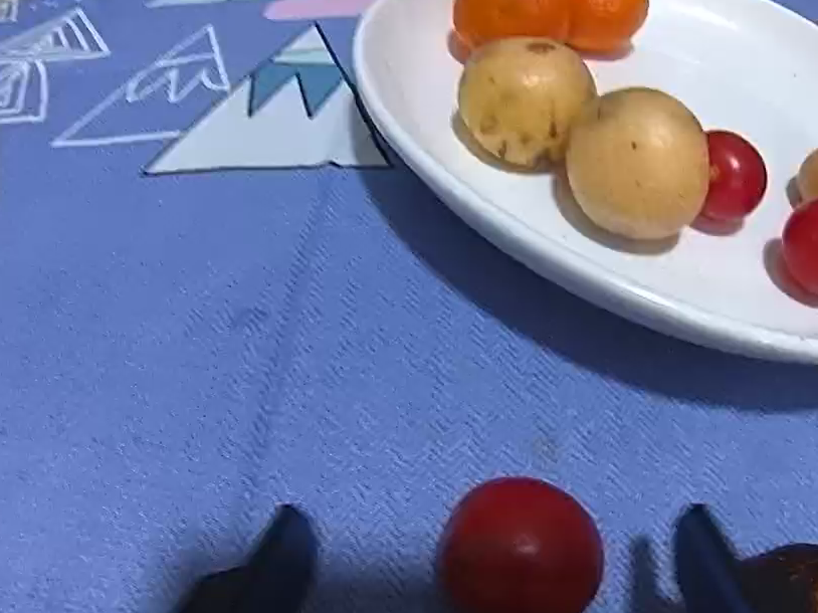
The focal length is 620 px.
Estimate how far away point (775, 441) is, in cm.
15.9
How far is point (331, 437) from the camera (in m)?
0.145
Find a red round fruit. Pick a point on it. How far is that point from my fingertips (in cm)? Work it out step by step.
Where the fingertips would meet: at (489, 520), depth: about 13.1 cm
Red round fruit: at (520, 548), depth: about 10.9 cm
Forward = object depth - fingertip depth = 10.9 - 13.1 = -2.2 cm
Right of the fingertips: about 0.6 cm
Down from the fingertips: about -0.1 cm
Straight-line distance = sqrt(forward^2 + right^2 + down^2) = sqrt((-2.2)^2 + 0.6^2 + (-0.1)^2) = 2.3 cm
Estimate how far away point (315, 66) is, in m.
0.232
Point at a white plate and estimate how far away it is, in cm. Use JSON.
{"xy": [760, 71], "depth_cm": 26.4}
